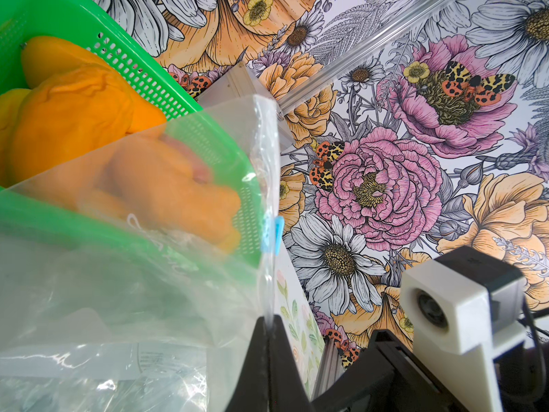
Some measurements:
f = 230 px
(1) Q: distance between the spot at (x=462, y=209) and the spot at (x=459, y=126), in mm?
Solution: Looks like 214 millimeters.
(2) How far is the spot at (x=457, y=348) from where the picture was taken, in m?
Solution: I'd say 0.114 meters.
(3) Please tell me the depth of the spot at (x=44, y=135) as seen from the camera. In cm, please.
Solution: It's 15.8 centimeters away.
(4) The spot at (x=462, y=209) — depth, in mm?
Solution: Depth: 644 millimeters.
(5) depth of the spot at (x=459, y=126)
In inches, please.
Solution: Close to 25.1 inches.
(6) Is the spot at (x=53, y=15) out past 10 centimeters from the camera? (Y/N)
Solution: Y
